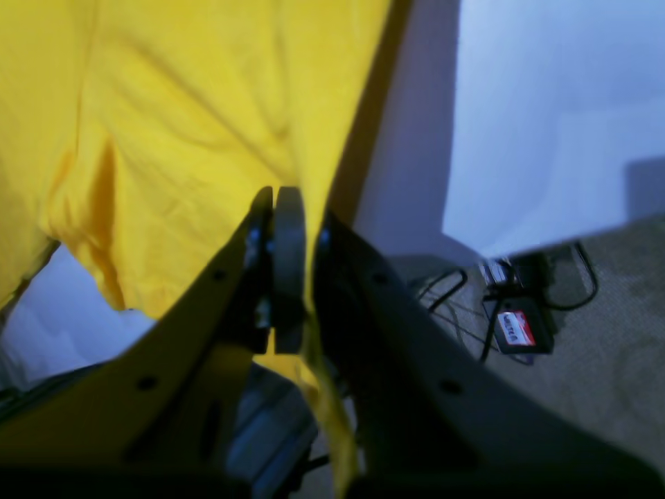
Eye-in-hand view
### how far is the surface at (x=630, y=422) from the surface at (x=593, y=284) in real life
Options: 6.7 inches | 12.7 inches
12.7 inches

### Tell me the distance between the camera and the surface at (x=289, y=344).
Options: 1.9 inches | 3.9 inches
3.9 inches

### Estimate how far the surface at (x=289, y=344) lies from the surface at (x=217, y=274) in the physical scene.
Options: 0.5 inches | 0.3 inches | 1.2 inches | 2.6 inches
1.2 inches

